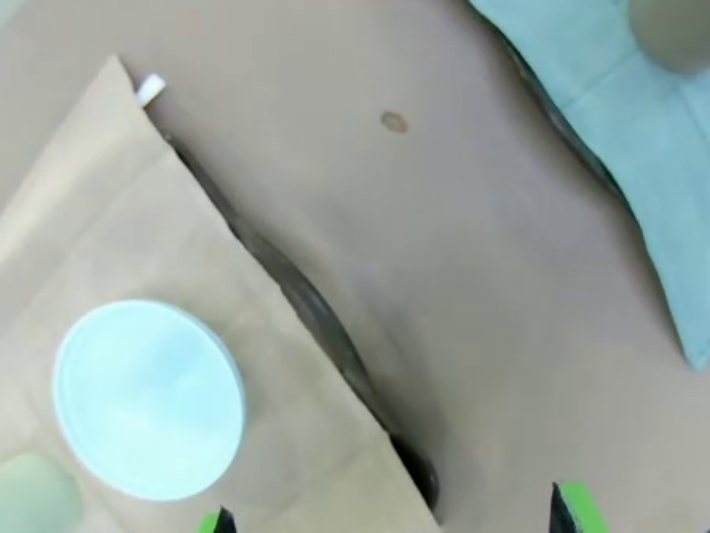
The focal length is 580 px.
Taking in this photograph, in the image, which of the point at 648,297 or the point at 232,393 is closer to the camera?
the point at 232,393

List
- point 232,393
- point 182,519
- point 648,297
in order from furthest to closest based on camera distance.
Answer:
point 182,519
point 648,297
point 232,393

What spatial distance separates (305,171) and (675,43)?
221mm

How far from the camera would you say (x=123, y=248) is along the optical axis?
332 mm

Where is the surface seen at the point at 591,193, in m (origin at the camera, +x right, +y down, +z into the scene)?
(0.138, -0.044, 0.319)

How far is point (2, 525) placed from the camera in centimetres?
27.2

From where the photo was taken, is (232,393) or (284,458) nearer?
(232,393)

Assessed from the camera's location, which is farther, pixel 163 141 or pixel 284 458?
pixel 284 458

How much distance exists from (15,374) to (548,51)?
0.403 meters

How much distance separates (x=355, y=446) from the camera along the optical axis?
333 mm

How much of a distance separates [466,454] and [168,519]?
0.206 m

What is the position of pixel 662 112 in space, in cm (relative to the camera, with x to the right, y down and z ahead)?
(18.3, -9.4, 30.5)

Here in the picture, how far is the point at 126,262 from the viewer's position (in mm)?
334

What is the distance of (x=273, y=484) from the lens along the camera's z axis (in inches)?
13.63

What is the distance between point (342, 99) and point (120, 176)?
13.7 centimetres

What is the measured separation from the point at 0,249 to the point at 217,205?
0.159 meters

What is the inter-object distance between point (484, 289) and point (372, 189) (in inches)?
3.40

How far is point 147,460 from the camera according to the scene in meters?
0.300

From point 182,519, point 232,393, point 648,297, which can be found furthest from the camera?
point 182,519

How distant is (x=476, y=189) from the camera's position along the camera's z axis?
0.324 metres

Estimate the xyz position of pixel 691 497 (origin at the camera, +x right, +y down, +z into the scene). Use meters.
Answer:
(0.235, 0.157, 0.333)

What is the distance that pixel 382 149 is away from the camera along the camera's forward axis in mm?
326

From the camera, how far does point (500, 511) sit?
34.5 cm
